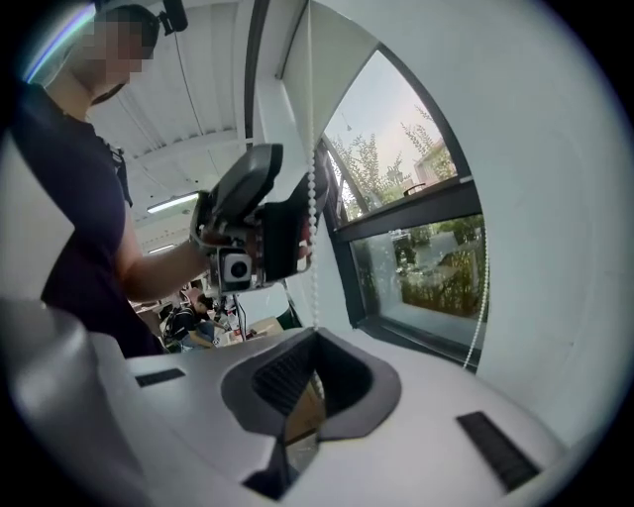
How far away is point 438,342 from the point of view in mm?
512

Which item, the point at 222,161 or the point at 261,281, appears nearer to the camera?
the point at 261,281

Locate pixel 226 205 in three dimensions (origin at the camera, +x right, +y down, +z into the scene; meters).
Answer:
(-0.077, -0.042, 0.110)

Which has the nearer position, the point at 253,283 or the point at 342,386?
the point at 342,386

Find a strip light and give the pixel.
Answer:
(173, 203)

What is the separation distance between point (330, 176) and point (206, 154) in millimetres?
2250

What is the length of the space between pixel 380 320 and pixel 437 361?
45.2cm

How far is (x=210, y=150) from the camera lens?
1.663m

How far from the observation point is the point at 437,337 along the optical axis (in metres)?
0.543

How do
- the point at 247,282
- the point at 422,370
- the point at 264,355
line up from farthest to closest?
the point at 422,370 > the point at 247,282 > the point at 264,355

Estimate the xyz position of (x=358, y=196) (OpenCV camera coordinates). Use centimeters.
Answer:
(25.2, -37.1, 88.8)

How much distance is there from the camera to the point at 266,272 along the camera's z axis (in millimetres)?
158

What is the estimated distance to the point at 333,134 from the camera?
0.802 m

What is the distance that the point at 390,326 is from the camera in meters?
0.773

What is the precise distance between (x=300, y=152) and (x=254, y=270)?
0.950m

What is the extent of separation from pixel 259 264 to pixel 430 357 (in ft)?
2.428

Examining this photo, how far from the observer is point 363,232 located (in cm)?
67.4

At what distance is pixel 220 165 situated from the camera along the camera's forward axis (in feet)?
6.925
